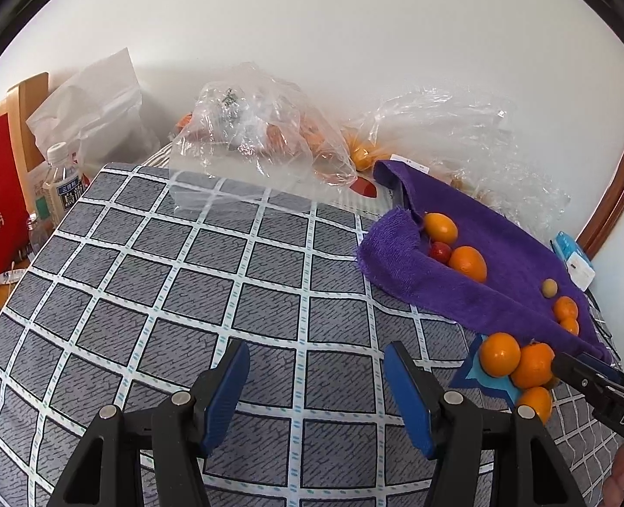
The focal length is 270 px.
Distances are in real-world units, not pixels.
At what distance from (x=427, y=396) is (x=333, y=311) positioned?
9.5 cm

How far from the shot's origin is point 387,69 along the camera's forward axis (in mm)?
345

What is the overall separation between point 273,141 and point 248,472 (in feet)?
0.885

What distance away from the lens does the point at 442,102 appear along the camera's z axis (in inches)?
12.34

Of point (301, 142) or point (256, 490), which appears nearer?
point (256, 490)

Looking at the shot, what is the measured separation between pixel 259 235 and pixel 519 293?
0.946 feet

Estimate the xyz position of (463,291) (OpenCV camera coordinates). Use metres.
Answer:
(0.110, 0.026, 0.170)

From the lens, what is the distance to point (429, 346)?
0.161m

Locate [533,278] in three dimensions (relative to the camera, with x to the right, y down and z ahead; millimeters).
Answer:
(310, 27, 277)

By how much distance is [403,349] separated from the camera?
98mm

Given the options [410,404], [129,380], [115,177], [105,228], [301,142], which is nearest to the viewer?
[410,404]

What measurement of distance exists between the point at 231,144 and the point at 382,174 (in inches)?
7.51

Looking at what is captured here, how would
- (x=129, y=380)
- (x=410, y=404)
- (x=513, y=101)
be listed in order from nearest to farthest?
(x=410, y=404) < (x=129, y=380) < (x=513, y=101)

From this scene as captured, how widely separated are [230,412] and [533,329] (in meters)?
0.241

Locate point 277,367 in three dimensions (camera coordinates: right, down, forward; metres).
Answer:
(-0.018, 0.058, 0.127)

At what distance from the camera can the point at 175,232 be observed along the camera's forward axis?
0.175 meters

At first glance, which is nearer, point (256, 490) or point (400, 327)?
point (256, 490)

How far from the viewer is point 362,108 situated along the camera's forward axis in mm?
388

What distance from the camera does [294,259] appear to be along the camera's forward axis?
187mm

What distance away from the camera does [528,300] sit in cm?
23.5

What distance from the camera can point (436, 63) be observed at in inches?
12.74

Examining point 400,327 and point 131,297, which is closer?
point 131,297

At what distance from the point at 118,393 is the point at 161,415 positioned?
0.189ft
